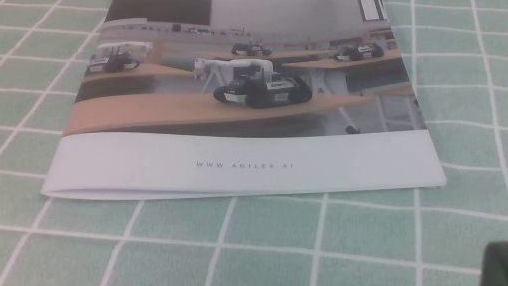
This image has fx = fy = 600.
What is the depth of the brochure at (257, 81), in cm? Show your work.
Real span: about 21.3 cm
Edges: (81, 81), (409, 81)
Span in pixels = 409 - 81 = 328 px
Depth = focal length * real span / span in pixels = 600 * 21.3 / 328 = 39.0 cm
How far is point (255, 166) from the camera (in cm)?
33.7
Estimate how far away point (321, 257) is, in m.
0.288
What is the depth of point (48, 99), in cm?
39.4
